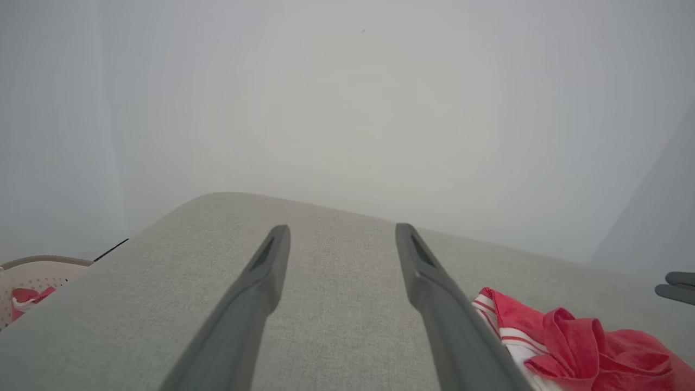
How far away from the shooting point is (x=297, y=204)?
0.514 m

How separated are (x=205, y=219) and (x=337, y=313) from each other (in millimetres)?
263

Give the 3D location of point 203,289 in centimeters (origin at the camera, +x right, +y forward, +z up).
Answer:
(-15.4, 28.6, -10.9)

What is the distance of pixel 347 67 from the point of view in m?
0.562

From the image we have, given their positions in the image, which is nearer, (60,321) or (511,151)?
(60,321)

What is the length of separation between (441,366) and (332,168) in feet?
1.999

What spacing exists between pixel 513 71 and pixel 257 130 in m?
0.575

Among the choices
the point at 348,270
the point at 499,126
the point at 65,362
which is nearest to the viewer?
the point at 65,362

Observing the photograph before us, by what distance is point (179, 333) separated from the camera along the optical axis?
0.779ft

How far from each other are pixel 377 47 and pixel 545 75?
1.155 feet

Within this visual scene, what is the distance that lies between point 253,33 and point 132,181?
541 mm

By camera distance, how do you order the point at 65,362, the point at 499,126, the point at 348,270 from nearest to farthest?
1. the point at 65,362
2. the point at 348,270
3. the point at 499,126

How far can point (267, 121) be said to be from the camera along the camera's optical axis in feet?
2.066

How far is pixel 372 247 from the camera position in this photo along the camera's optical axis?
0.408 meters

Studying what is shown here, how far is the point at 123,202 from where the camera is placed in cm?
77.3

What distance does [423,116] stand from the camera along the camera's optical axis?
1.960 ft

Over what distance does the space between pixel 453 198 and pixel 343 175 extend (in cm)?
28.6

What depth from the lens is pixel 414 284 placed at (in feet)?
0.263

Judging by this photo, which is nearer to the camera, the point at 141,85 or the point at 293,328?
the point at 293,328

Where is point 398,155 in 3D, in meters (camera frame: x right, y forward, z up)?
(0.125, 0.639, 0.079)

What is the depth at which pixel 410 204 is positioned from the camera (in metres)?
0.691

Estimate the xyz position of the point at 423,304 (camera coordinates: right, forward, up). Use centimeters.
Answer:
(2.2, 7.6, -3.3)
